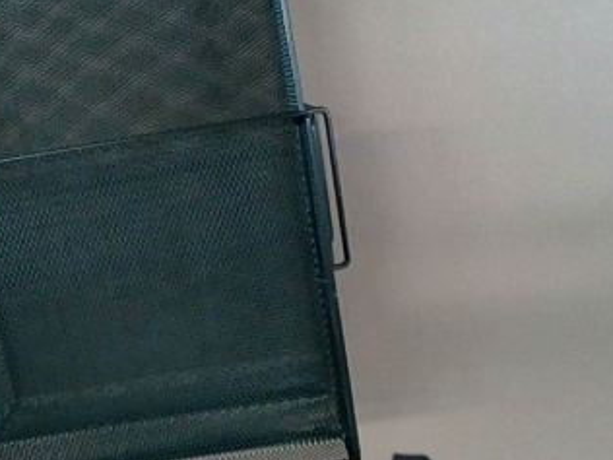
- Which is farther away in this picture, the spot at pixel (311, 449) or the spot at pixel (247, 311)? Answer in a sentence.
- The spot at pixel (247, 311) is farther.
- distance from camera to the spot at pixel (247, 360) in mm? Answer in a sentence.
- I'd estimate 547 mm.
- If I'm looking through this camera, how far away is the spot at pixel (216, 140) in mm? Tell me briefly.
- Close to 449 mm.
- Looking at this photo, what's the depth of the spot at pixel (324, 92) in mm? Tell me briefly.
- Depth: 539 mm.
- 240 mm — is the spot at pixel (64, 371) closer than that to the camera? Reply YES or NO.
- NO
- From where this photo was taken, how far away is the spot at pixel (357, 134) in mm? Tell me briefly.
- Roughly 547 mm from the viewpoint.
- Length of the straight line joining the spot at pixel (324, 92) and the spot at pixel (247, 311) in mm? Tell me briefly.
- ~166 mm
